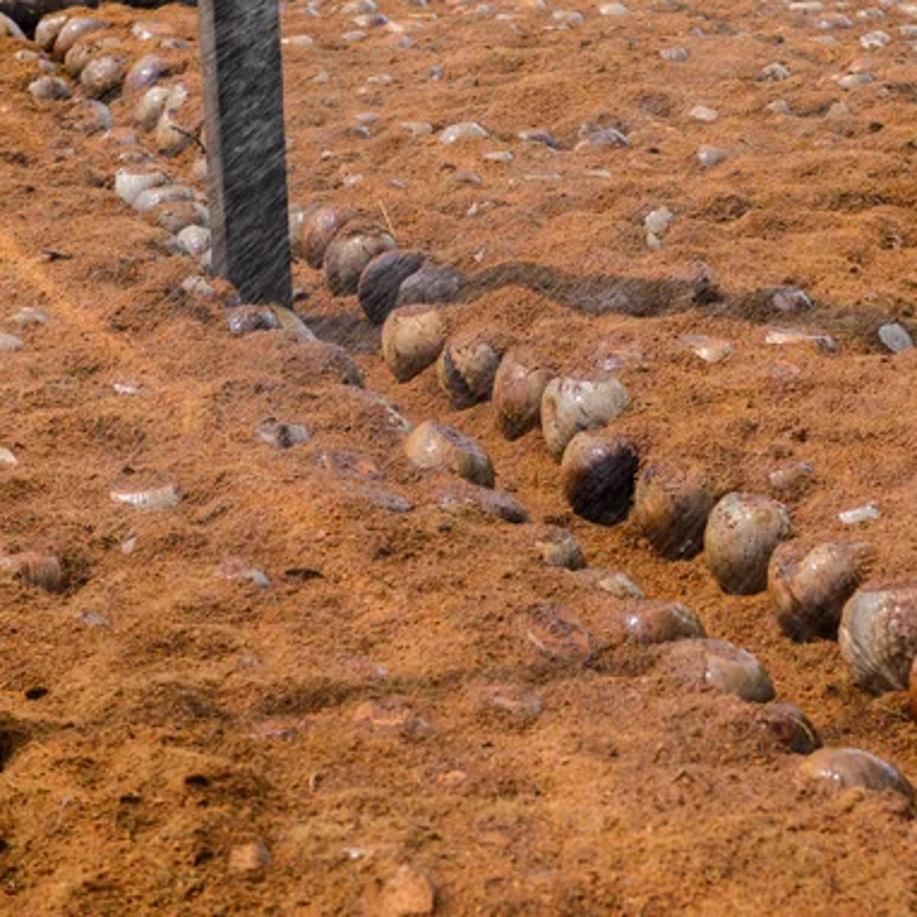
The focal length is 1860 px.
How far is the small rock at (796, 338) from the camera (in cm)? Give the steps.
Edge pixels: (764, 335), (836, 342)
Actual size ≈ 16.7 cm
Size in pixels = √((836 - 764)² + (342 - 335)²) = 72 px
Depth = focal length × actual size / size in pixels = 1860 × 16.7 / 72 = 431.4 cm
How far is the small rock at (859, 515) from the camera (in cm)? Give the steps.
Edge pixels: (839, 522), (880, 509)
Actual size ≈ 8.1 cm
Size in pixels = √((880 - 839)² + (522 - 509)²) = 43 px
Depth = focal length × actual size / size in pixels = 1860 × 8.1 / 43 = 350.4 cm
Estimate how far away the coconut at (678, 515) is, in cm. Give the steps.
Edge pixels: (673, 461), (673, 559)
Actual size ≈ 19.6 cm
Size in pixels = 559 - 461 = 98 px
Depth = focal length × actual size / size in pixels = 1860 × 19.6 / 98 = 372.0 cm
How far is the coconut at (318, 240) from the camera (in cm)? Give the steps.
Edge pixels: (338, 206), (300, 260)
Actual size ≈ 18.1 cm
Size in pixels = √((338 - 300)² + (260 - 206)²) = 66 px
Depth = focal length × actual size / size in pixels = 1860 × 18.1 / 66 = 510.1 cm
